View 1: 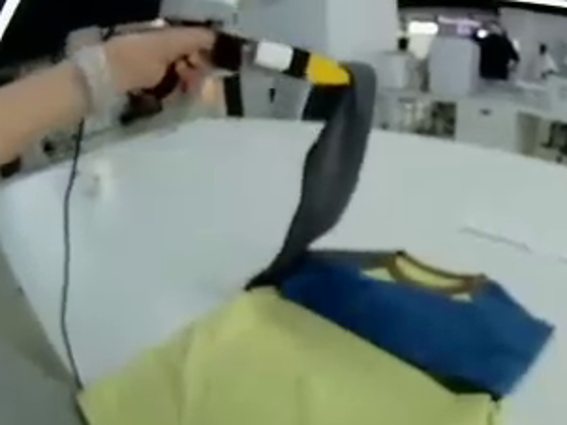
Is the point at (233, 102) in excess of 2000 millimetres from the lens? yes
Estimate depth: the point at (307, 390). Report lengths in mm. The point at (307, 390) sits 337 millimetres from the camera.
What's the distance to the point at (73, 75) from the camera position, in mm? The point at (73, 75) has a depth from the camera of 285 millimetres.
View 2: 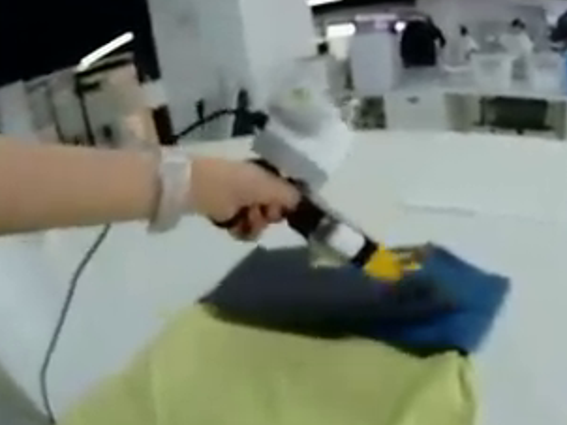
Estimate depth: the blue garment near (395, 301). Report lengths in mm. In camera coordinates, the blue garment near (395, 301) has a depth of 402 millimetres.
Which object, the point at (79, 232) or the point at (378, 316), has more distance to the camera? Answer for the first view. Of the point at (79, 232) and the point at (378, 316), the more distant from the viewpoint is the point at (79, 232).
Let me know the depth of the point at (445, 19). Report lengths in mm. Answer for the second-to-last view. Along the camera's viewing axis, the point at (445, 19) is 4577 millimetres out.
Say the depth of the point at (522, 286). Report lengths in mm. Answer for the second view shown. As far as I can tell, the point at (522, 286) is 382 millimetres from the camera.
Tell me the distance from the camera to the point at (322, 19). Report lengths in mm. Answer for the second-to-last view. Seen from the camera, the point at (322, 19) lies at a depth of 2776 millimetres.
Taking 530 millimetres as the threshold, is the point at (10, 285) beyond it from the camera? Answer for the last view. yes
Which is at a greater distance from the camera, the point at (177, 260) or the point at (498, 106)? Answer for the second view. Of the point at (177, 260) and the point at (498, 106), the camera is farther from the point at (498, 106).
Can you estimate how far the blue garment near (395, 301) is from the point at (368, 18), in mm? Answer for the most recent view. The vector from the point at (368, 18) to the blue garment near (395, 301) has a length of 5358 millimetres.
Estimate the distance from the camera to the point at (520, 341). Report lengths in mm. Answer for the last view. The scene depth at the point at (520, 341) is 307 millimetres.
